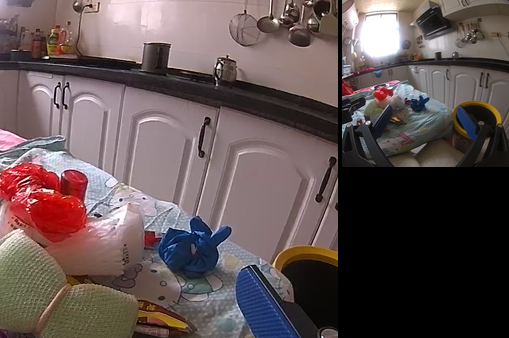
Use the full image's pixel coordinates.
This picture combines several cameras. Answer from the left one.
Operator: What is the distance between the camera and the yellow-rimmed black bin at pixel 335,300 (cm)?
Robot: Roughly 52.0 cm
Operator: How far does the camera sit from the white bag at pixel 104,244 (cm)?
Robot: Roughly 25.4 cm
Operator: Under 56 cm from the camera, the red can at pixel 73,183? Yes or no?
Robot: Yes
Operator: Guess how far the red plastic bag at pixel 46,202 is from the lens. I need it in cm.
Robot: Roughly 22.8 cm
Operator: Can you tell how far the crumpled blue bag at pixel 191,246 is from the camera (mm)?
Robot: Roughly 349 mm
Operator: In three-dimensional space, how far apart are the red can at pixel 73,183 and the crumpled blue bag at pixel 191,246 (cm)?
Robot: Roughly 15.5 cm
